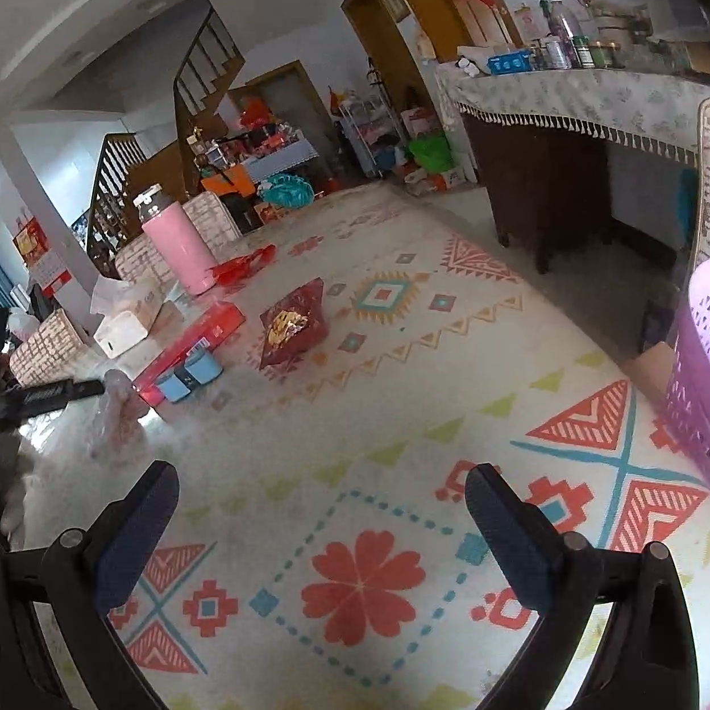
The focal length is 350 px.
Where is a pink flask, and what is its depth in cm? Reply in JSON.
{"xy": [167, 226], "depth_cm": 44.2}
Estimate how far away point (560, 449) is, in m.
0.126
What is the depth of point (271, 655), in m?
0.112
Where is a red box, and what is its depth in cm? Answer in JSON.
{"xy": [221, 318], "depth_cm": 34.6}
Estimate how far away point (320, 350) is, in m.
0.263
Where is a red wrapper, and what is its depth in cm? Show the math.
Position in the image: (294, 323)
Edges: (278, 302), (306, 350)
Span in the image = √((306 - 278)² + (350 - 302)²) = 56 px
True span ≈ 4.2 cm
Distance = focal length × true span / span in the image = 350 × 4.2 / 56 = 26.2 cm
